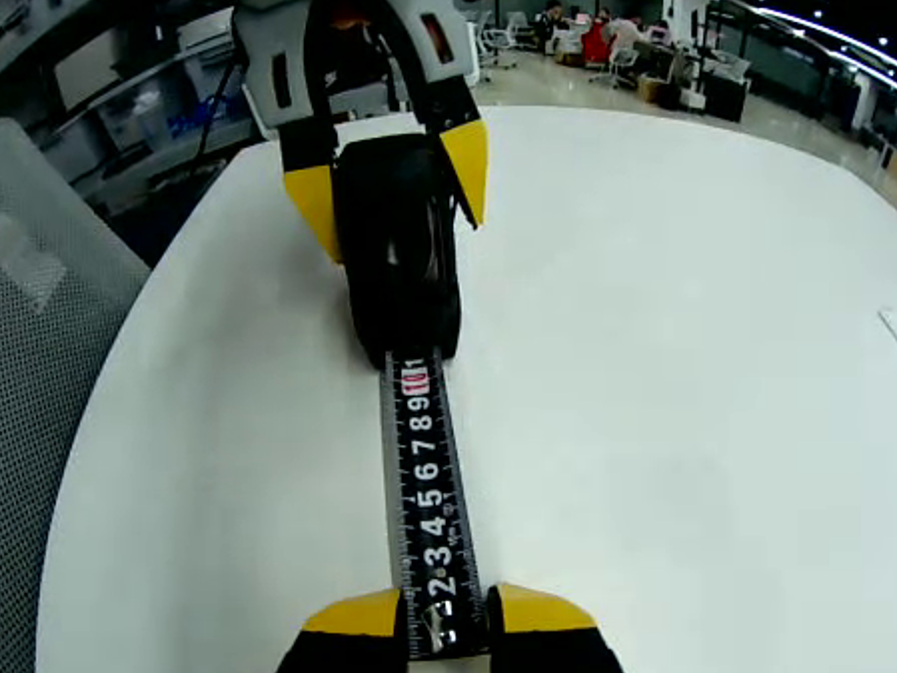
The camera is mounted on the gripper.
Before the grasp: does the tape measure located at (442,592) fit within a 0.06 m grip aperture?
Yes.
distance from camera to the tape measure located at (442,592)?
About 0.113 m.
